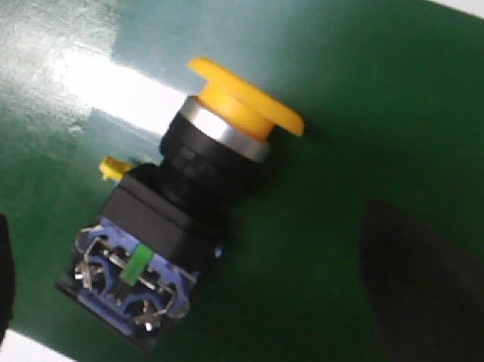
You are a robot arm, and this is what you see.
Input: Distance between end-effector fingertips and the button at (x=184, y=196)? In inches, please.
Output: The button at (x=184, y=196) lies roughly 1.2 inches from the fingertips.
